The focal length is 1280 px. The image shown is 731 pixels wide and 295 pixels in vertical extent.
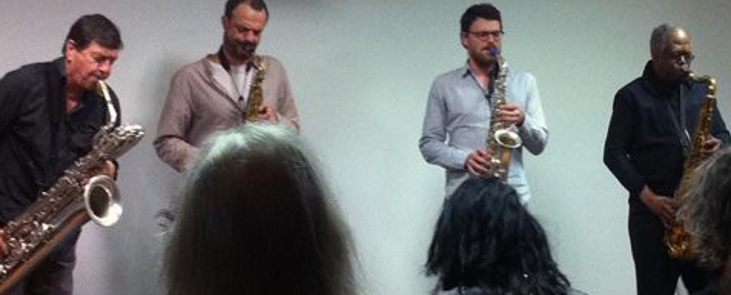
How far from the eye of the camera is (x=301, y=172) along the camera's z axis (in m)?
1.58

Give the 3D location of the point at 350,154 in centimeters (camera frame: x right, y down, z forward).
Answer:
(-6, 3, 542)

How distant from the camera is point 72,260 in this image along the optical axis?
4.24 meters

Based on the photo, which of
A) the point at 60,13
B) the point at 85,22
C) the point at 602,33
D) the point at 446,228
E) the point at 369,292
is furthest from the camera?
the point at 602,33

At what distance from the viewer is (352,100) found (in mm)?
5387

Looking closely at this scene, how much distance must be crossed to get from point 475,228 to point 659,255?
2136mm

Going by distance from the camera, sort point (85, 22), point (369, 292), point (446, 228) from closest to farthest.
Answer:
1. point (369, 292)
2. point (446, 228)
3. point (85, 22)

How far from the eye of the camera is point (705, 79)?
463 centimetres

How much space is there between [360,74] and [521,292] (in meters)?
2.93

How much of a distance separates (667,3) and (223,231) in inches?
189

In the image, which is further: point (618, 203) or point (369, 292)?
point (618, 203)

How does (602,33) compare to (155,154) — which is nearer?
(155,154)

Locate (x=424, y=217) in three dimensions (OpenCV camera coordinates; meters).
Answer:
(0.26, 0.30, 5.60)

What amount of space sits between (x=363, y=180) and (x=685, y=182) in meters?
1.49

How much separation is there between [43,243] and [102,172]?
29 centimetres

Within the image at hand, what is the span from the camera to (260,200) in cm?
156

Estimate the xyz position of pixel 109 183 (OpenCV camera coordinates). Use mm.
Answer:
(-817, 115, 4098)

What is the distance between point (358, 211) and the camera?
5.47m

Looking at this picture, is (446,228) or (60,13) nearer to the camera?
(446,228)

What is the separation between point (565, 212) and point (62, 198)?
2622mm

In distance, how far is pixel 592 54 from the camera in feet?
19.3

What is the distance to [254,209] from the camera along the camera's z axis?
1.55 metres

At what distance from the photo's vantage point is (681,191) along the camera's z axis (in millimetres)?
4472
